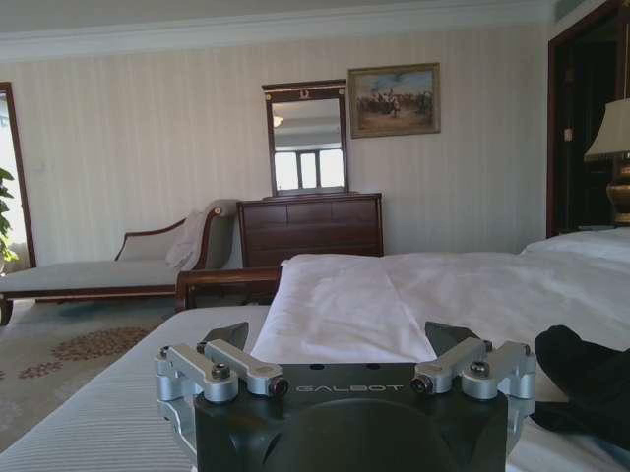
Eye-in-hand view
The depth of the black shirt at pixel column 590, row 382 is forty-one centimetres.
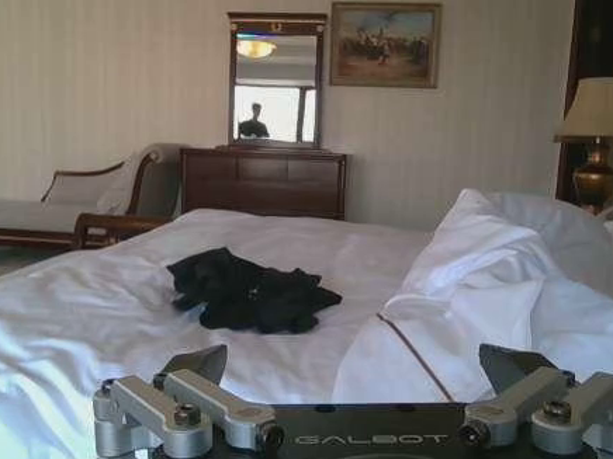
The depth of the bunched duvet at pixel column 505, row 292 is fifty-four centimetres.
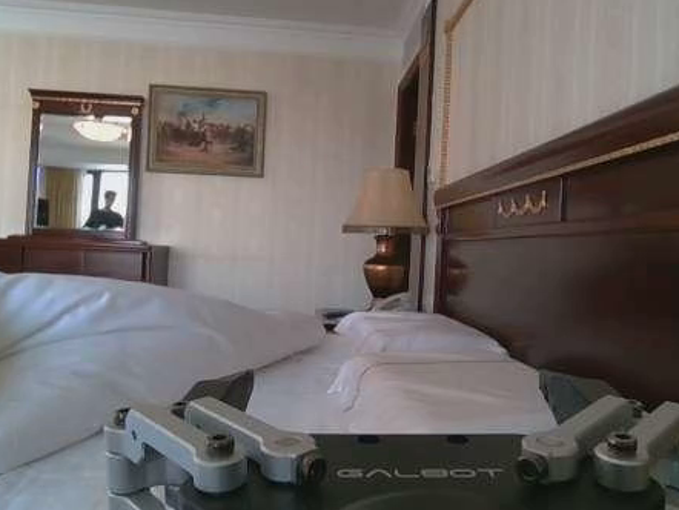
The depth of the headboard at pixel column 607, row 257 is one hundred thirteen centimetres.
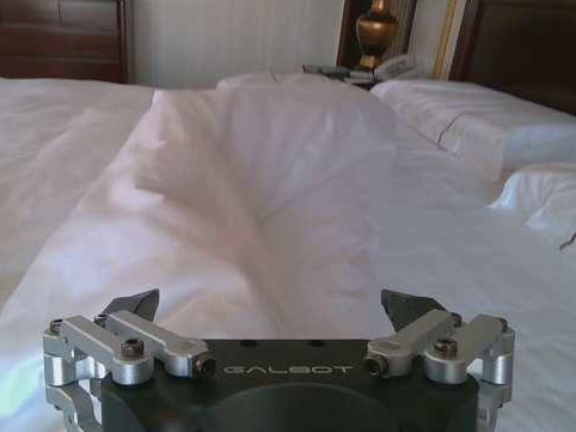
The depth of pixel column 519, row 104 is one hundred forty-six centimetres.
